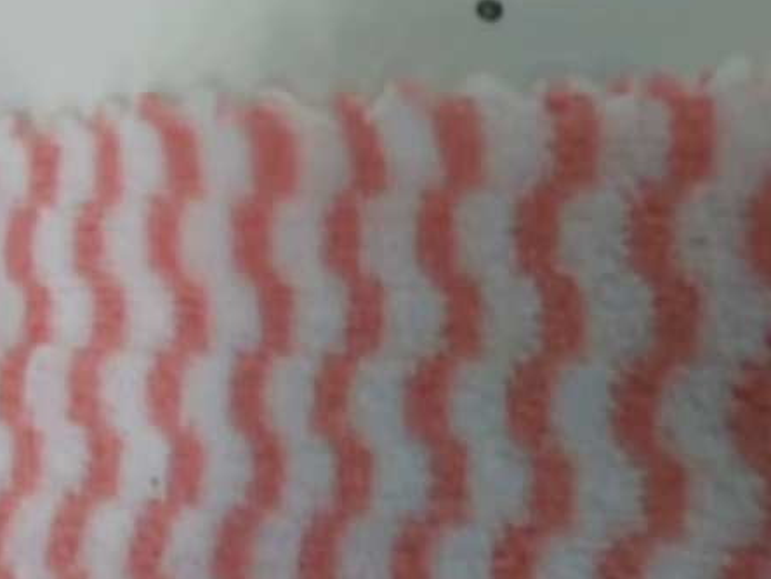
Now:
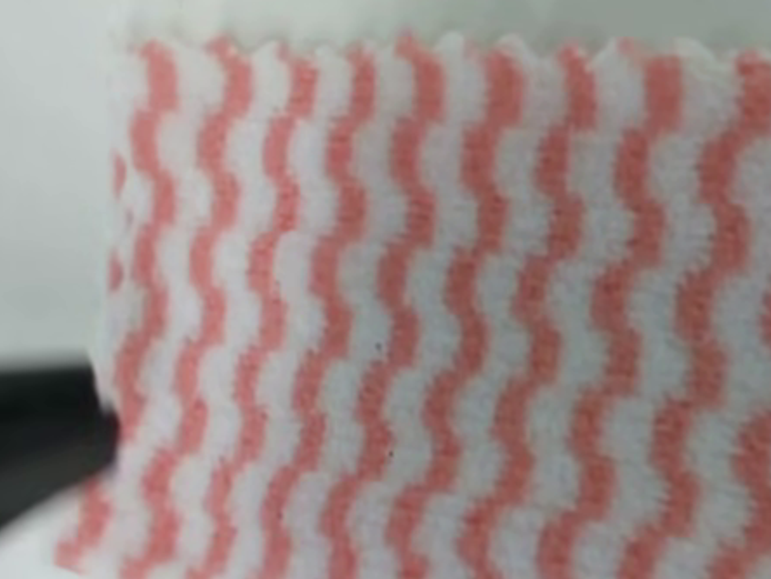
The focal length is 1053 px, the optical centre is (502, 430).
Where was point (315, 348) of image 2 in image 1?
[75, 488]
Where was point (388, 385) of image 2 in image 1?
[166, 530]
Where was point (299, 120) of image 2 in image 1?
[42, 210]
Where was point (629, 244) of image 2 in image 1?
[442, 332]
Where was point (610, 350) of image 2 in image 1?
[432, 467]
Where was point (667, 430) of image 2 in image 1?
[509, 565]
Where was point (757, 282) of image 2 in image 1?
[600, 369]
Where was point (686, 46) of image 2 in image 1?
[486, 81]
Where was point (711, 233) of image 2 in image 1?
[538, 312]
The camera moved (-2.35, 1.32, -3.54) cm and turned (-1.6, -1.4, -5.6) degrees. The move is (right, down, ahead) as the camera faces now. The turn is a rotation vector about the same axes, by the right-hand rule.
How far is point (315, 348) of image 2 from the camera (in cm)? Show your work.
In image 1: (75, 488)
Lens distortion: small
With the camera's turn undone = (75, 488) rotated by (1.6, 1.4, 5.6) degrees = (103, 418)
Shift in x = 103 - 315 = -212 px
Pixels from centre = 103 - 502 = -399 px
Depth = (focal length · move right - pixels from centre · move ahead) / shift = (1053 · (-2.35) - (-399) · (-3.54)) / (-212) = (-2474.55 - 1412.46) / (-212) = -3887.01 / (-212) = 18.3 cm
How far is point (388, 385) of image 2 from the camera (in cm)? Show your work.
In image 1: (166, 530)
Lens distortion: small
With the camera's turn undone = (166, 530) rotated by (1.6, 1.4, 5.6) degrees = (188, 468)
Shift in x = 188 - 388 = -200 px
Pixels from centre = 188 - 502 = -314 px
Depth = (focal length · move right - pixels from centre · move ahead) / shift = (1053 · (-2.35) - (-314) · (-3.54)) / (-200) = (-2474.55 - 1111.56) / (-200) = -3586.11 / (-200) = 17.9 cm
